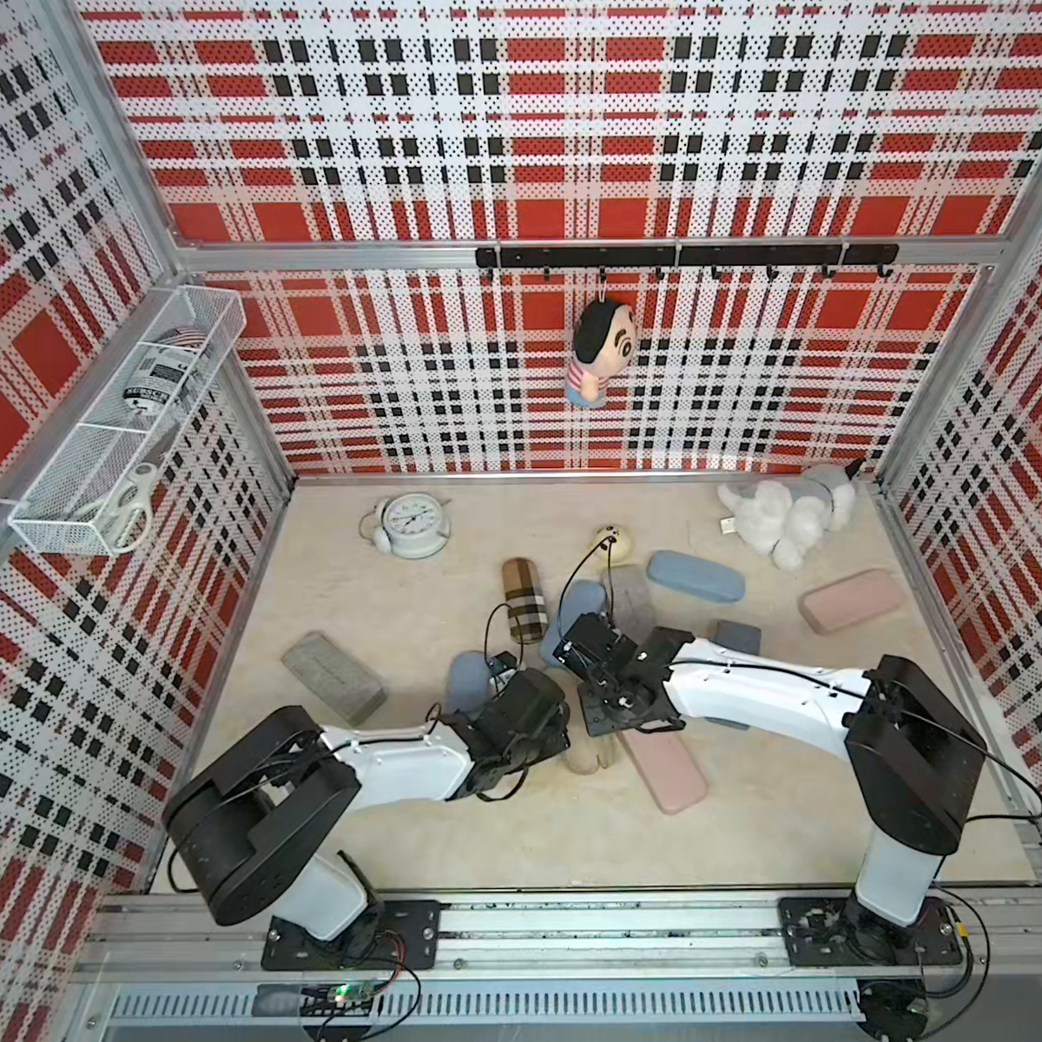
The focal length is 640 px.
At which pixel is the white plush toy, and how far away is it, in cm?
(781, 524), 106.7 cm
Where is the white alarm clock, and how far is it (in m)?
(414, 526), 1.107 m
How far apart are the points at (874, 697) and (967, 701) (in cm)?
60.2
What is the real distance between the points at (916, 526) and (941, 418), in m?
0.201
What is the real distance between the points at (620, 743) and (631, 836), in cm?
12.2
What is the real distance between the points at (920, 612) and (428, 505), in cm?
85.8
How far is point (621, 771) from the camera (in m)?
0.873
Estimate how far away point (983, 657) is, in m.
1.010
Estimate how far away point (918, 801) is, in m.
0.454
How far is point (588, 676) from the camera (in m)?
0.699
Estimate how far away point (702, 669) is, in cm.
58.9
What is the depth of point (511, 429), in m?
1.220
